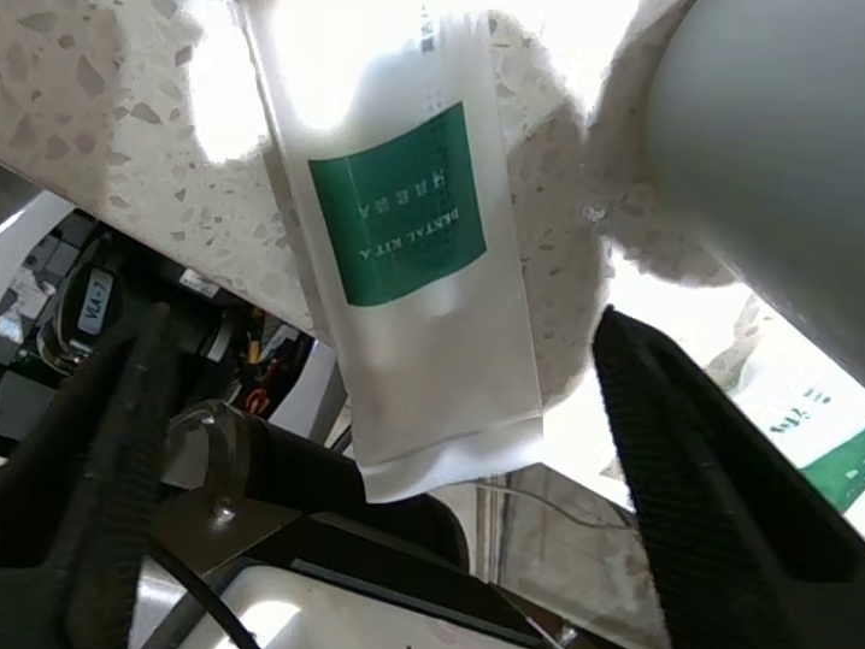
the green label at pixel [410, 210] width (real) (inches)	1.0
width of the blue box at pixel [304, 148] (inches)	Can't see any blue box.
